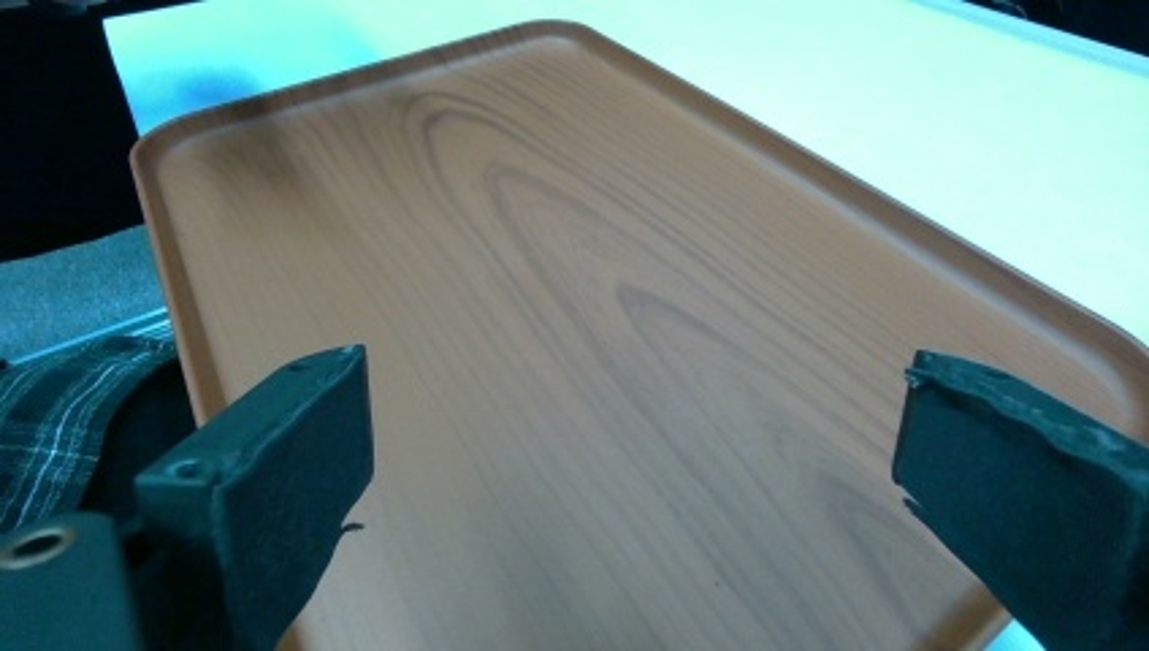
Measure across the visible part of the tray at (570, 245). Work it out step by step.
Physical span ≈ 33.0 cm
Edge pixels: (177, 336), (1134, 336)
Span in the image = 1134 - 177 = 957 px
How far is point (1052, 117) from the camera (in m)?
0.312
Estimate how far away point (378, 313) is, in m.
0.226
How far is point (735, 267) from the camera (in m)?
0.237
